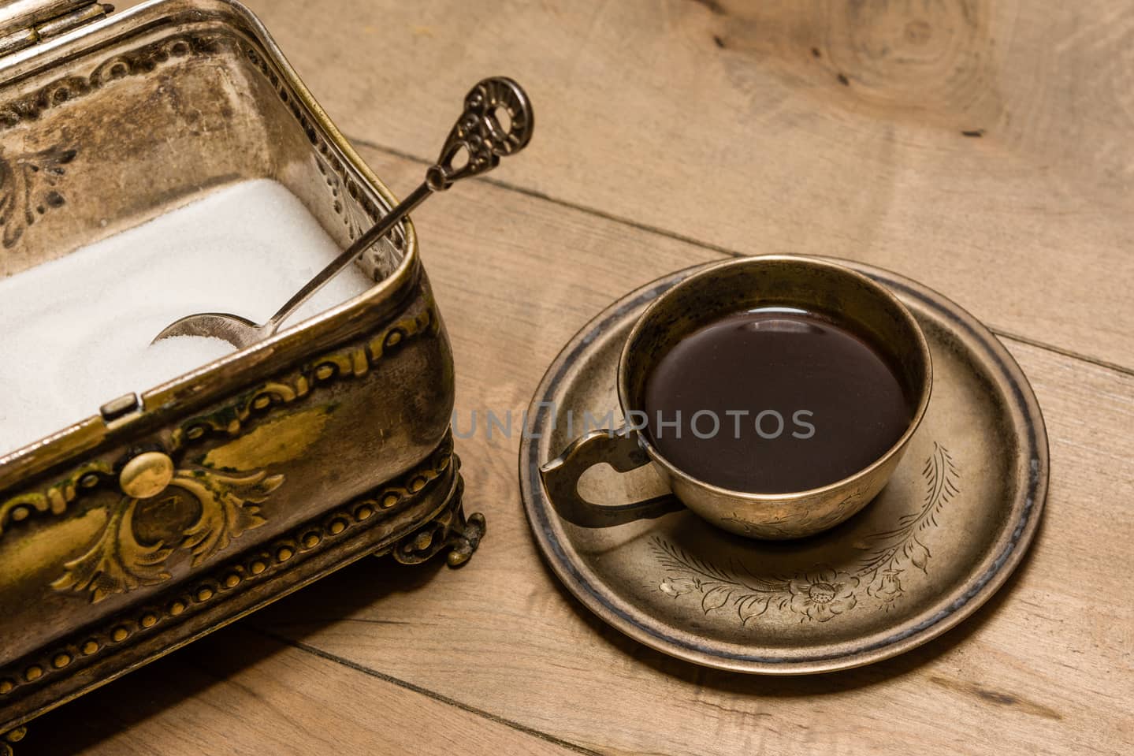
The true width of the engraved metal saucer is 4.8 in.
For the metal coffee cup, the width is 2.7 in.
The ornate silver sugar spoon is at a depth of 16.5 in.
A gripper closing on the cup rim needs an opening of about 2.9 in.
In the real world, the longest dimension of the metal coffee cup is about 3.7 in.
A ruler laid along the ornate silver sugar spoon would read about 3.8 in.
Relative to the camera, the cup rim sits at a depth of 18.8 in.
